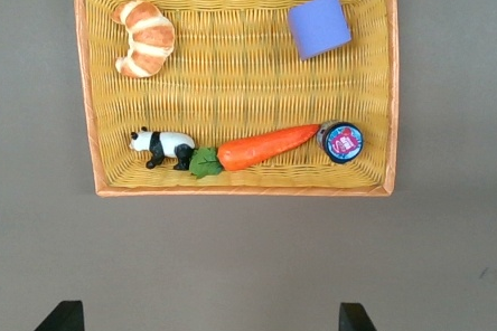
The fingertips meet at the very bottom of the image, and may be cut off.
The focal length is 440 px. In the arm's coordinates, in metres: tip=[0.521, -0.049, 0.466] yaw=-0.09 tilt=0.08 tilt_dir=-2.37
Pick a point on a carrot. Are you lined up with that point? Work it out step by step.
Carrot: at (243, 153)
Spot straight below the gripper: (247, 163)
Error right in the image ≈ -0.005 m
Error up in the image ≈ 0.014 m
Image right, in the arm's axes = (cos(yaw), sin(yaw)) = (cos(-0.09), sin(-0.09)) = (0.996, -0.090)
Image up, in the arm's axes = (-sin(yaw), cos(yaw)) = (0.090, 0.996)
Move = error right * image right + error up * image up = -0.005 * (0.996, -0.090) + 0.014 * (0.090, 0.996) = (-0.004, 0.014) m
Goal = tip + move = (0.521, -0.049) + (-0.004, 0.014) = (0.517, -0.035) m
Length of the move = sqrt((-0.004)^2 + 0.014^2) = 0.015 m
Lined up (within 0.02 m)? 0.015 < 0.02, so yes
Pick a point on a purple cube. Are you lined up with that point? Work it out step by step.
Purple cube: at (318, 22)
Spot straight below the gripper: (247, 163)
Error right in the image ≈ 0.089 m
Error up in the image ≈ 0.177 m
Image right, in the arm's axes = (cos(yaw), sin(yaw)) = (cos(-0.09), sin(-0.09)) = (0.996, -0.090)
Image up, in the arm's axes = (-sin(yaw), cos(yaw)) = (0.090, 0.996)
Move = error right * image right + error up * image up = 0.089 * (0.996, -0.090) + 0.177 * (0.090, 0.996) = (0.105, 0.168) m
Goal = tip + move = (0.521, -0.049) + (0.105, 0.168) = (0.626, 0.119) m
Length of the move = sqrt(0.105^2 + 0.168^2) = 0.198 m
Lined up (within 0.02 m)? 0.198 >= 0.02, so no
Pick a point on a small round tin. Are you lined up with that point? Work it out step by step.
Small round tin: at (340, 138)
Spot straight below the gripper: (247, 163)
Error right in the image ≈ 0.115 m
Error up in the image ≈ 0.038 m
Image right, in the arm's axes = (cos(yaw), sin(yaw)) = (cos(-0.09), sin(-0.09)) = (0.996, -0.090)
Image up, in the arm's axes = (-sin(yaw), cos(yaw)) = (0.090, 0.996)
Move = error right * image right + error up * image up = 0.115 * (0.996, -0.090) + 0.038 * (0.090, 0.996) = (0.118, 0.027) m
Goal = tip + move = (0.521, -0.049) + (0.118, 0.027) = (0.639, -0.022) m
Length of the move = sqrt(0.118^2 + 0.027^2) = 0.121 m
Lined up (within 0.02 m)? 0.121 >= 0.02, so no
